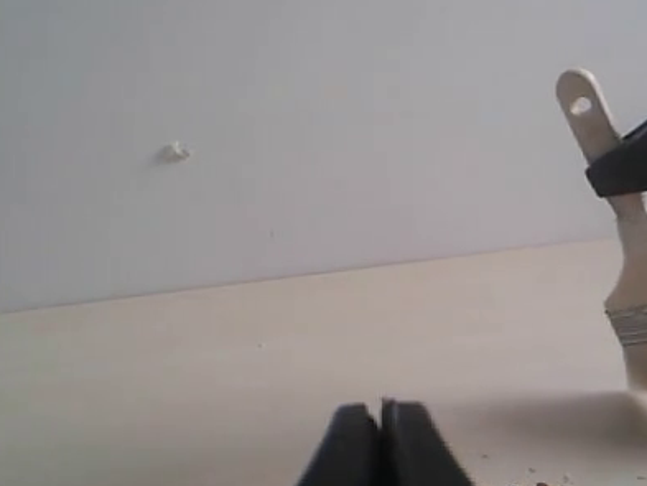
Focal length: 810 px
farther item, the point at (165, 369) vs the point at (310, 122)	the point at (310, 122)
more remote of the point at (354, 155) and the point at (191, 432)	the point at (354, 155)
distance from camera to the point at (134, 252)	70.0 cm
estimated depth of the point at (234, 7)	64.5 cm
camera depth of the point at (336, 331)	65.6 cm
